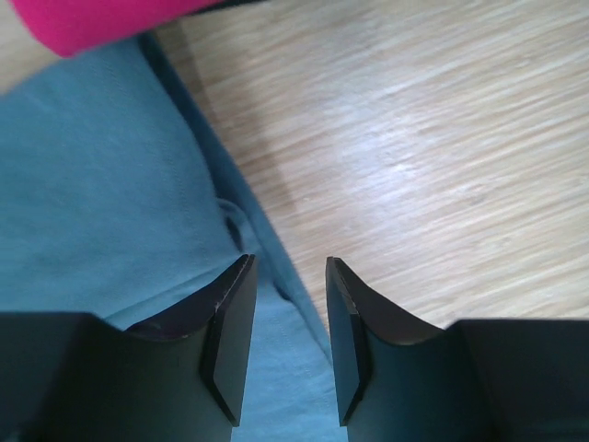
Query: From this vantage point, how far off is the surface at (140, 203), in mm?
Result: 157 mm
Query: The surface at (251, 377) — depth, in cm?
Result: 23.0 cm
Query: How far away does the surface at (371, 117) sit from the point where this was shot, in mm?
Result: 176 mm
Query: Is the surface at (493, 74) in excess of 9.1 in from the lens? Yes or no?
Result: No
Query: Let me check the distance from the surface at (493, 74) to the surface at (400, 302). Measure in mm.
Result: 134 mm
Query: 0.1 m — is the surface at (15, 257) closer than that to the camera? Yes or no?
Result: No
